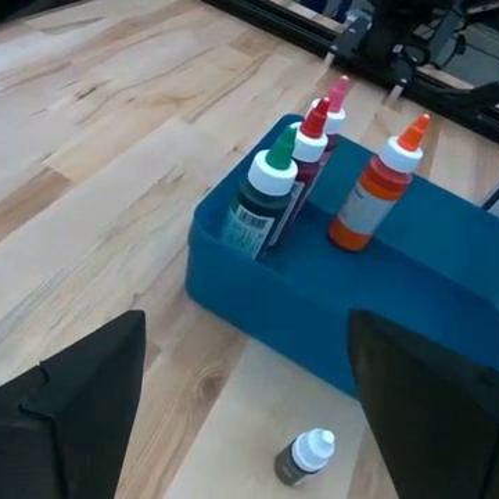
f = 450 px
Interpolating halfway from the orange bottle seen at (387,178) toward the white cap seen at (272,180), is the new point to the left or right of where you started? Return JSON.
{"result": "left"}
Hit the orange bottle seen at (387,178) sideways toward the farthest side edge of the frame. Which way is that, left or right? Return JSON.
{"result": "left"}
